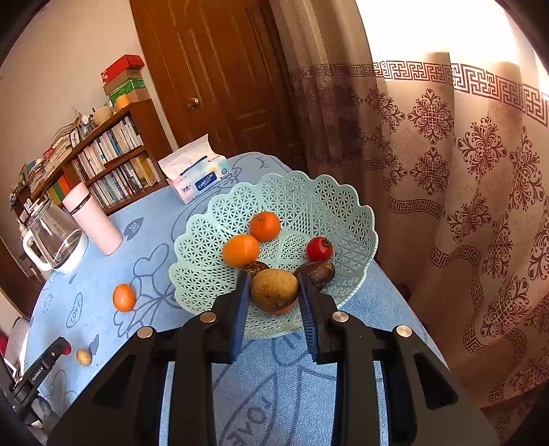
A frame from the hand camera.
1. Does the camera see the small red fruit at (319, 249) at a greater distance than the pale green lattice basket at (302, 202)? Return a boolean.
false
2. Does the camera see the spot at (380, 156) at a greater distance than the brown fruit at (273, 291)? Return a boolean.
true
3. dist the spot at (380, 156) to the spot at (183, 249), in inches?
About 32.2 inches.
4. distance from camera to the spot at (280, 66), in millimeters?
The camera is 955 millimeters from the spot at (280, 66).
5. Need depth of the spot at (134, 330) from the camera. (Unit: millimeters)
207 millimeters, roughly.
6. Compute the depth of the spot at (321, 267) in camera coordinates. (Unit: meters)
It's 0.181 meters away.
